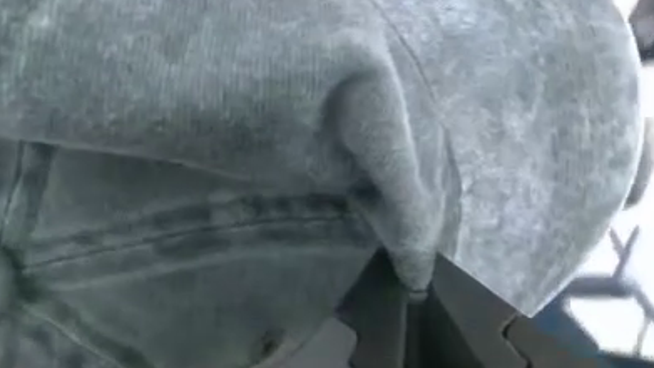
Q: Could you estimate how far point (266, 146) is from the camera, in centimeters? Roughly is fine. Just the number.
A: 9
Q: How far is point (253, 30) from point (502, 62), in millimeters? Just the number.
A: 62
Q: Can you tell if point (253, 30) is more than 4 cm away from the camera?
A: Yes.
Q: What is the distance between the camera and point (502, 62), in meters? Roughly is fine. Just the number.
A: 0.12
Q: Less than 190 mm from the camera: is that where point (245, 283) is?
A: Yes.
